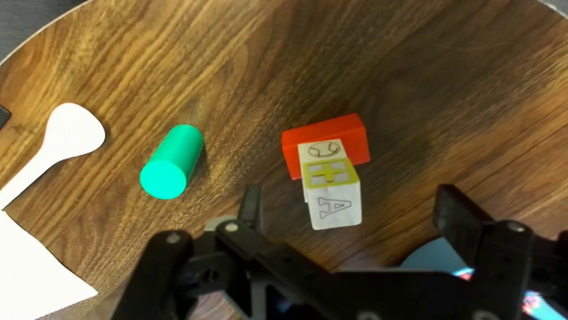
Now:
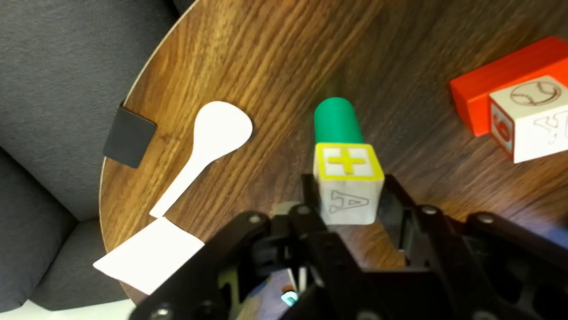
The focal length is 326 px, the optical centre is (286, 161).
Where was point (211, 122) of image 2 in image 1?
[66, 122]
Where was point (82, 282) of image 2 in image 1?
out of view
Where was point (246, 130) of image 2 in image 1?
[98, 137]
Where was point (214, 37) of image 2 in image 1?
[80, 47]
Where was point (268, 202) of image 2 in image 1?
[118, 213]
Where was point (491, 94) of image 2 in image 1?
[299, 144]
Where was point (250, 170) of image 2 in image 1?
[103, 177]
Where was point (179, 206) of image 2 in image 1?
[22, 203]
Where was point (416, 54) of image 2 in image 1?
[255, 103]
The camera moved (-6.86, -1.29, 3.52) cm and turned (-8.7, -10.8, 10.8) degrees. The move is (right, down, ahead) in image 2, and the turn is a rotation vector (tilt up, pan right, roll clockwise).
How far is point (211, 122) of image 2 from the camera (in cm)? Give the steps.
Same point in image 1: (66, 122)
Lens distortion: small
Without the rotation = (66, 122) rotated by (8.7, 10.8, -10.8) degrees = (135, 111)
Parallax in x = 135 - 211 = -76 px
Pixels from centre = 135 - 286 = -151 px
Depth = (focal length * move right - pixels from centre * move ahead) / parallax = (326 * (-6.86) - (-151) * 3.52) / (-76) = (-2236.36 - (-531.52)) / (-76) = -1704.84 / (-76) = 22.4 cm
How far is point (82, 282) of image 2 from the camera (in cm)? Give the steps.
Same point in image 1: out of view, so can't triangulate
Estimated depth ~ 121.8 cm
